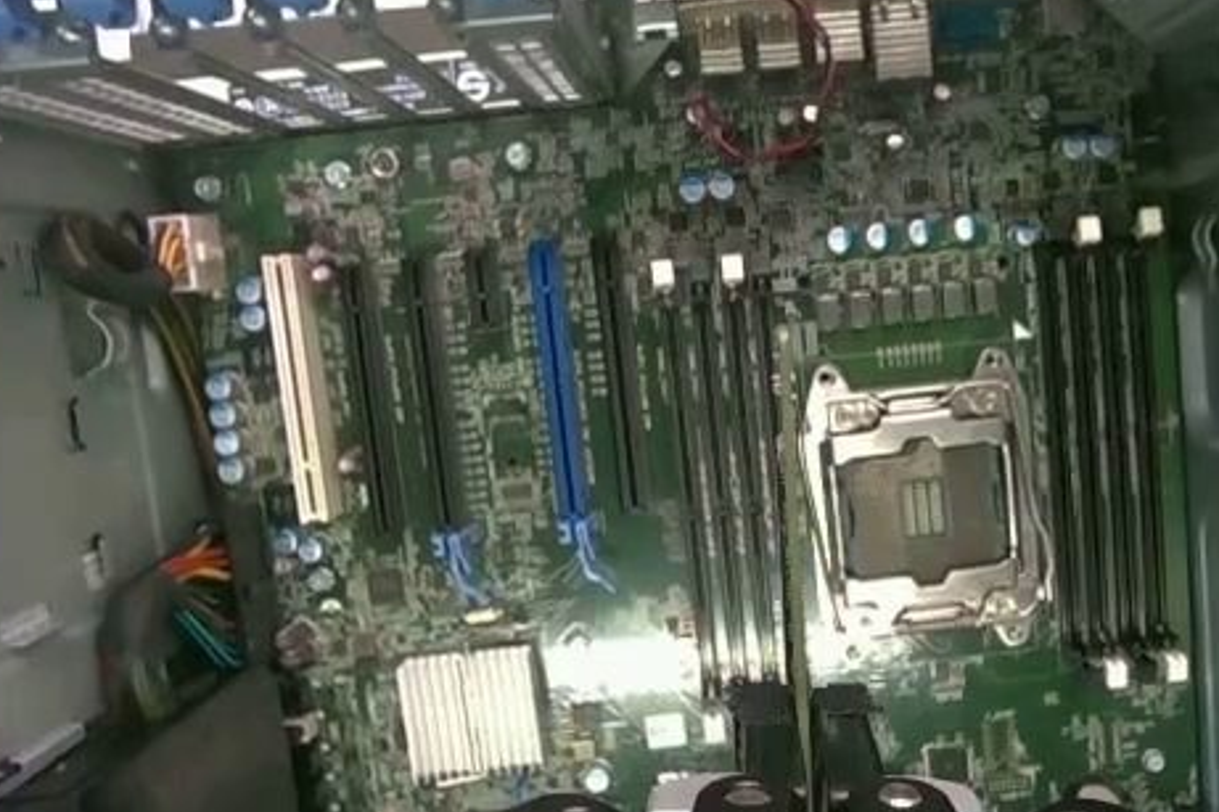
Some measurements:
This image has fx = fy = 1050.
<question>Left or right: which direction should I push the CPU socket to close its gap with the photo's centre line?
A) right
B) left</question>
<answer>B) left</answer>
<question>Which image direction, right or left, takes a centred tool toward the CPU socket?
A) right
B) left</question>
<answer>A) right</answer>
